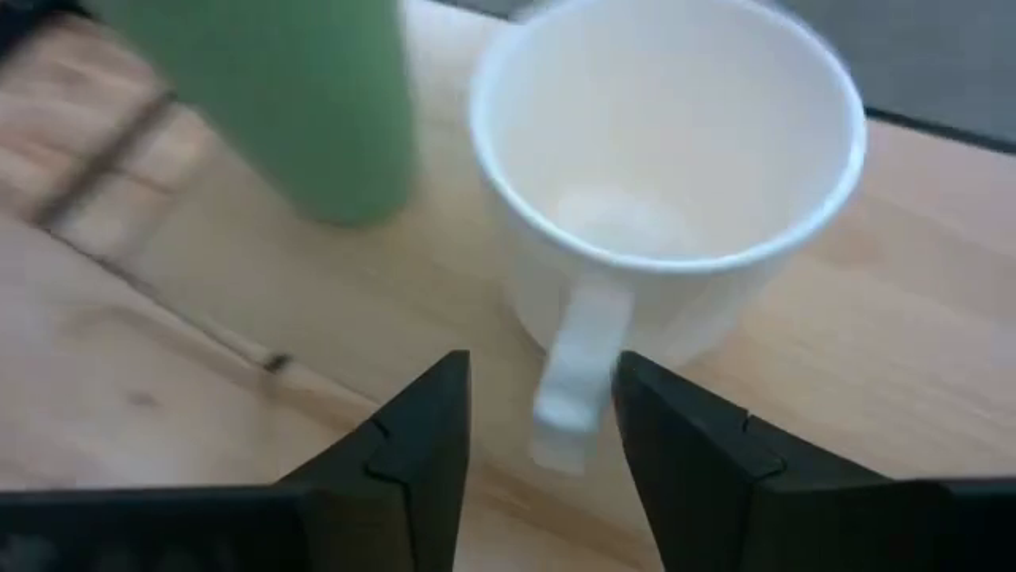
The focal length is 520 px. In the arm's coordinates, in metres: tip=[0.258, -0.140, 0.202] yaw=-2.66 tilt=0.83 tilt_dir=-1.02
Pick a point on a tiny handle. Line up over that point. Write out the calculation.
Tiny handle: at (573, 391)
Going straight down, the gripper lands at: (556, 374)
Offset right in the image: about 0.004 m
Offset up in the image: about -0.004 m
Image right, in the arm's axes = (cos(yaw), sin(yaw)) = (cos(-2.66), sin(-2.66)) = (-0.886, -0.463)
Image up, in the arm's axes = (-sin(yaw), cos(yaw)) = (0.463, -0.886)
Move = offset right * image right + offset up * image up = 0.004 * (-0.886, -0.463) + (-0.004) * (0.463, -0.886) = (-0.005, 0.002) m
Target = tip + move = (0.258, -0.140) + (-0.005, 0.002) = (0.253, -0.138) m
Length of the move = sqrt((-0.005)^2 + 0.002^2) = 0.005 m
Lined up to begin with (within 0.02 m)? 0.005 < 0.02, so yes
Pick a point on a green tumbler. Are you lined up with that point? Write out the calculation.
Green tumbler: at (288, 69)
Going straight down, the gripper lands at: (556, 374)
Offset right in the image: about -0.068 m
Offset up in the image: about 0.079 m
Image right, in the arm's axes = (cos(yaw), sin(yaw)) = (cos(-2.66), sin(-2.66)) = (-0.886, -0.463)
Image up, in the arm's axes = (-sin(yaw), cos(yaw)) = (0.463, -0.886)
Move = offset right * image right + offset up * image up = -0.068 * (-0.886, -0.463) + 0.079 * (0.463, -0.886) = (0.097, -0.039) m
Target = tip + move = (0.258, -0.140) + (0.097, -0.039) = (0.355, -0.179) m
Length of the move = sqrt(0.097^2 + (-0.039)^2) = 0.105 m
Lined up (within 0.02 m)? 0.105 >= 0.02, so no
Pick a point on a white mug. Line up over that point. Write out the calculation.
White mug: at (669, 112)
Going straight down, the gripper lands at: (556, 374)
Offset right in the image: about 0.037 m
Offset up in the image: about 0.084 m
Image right, in the arm's axes = (cos(yaw), sin(yaw)) = (cos(-2.66), sin(-2.66)) = (-0.886, -0.463)
Image up, in the arm's axes = (-sin(yaw), cos(yaw)) = (0.463, -0.886)
Move = offset right * image right + offset up * image up = 0.037 * (-0.886, -0.463) + 0.084 * (0.463, -0.886) = (0.006, -0.092) m
Target = tip + move = (0.258, -0.140) + (0.006, -0.092) = (0.264, -0.232) m
Length of the move = sqrt(0.006^2 + (-0.092)^2) = 0.092 m
Lined up to begin with (within 0.02 m)? 0.092 >= 0.02, so no
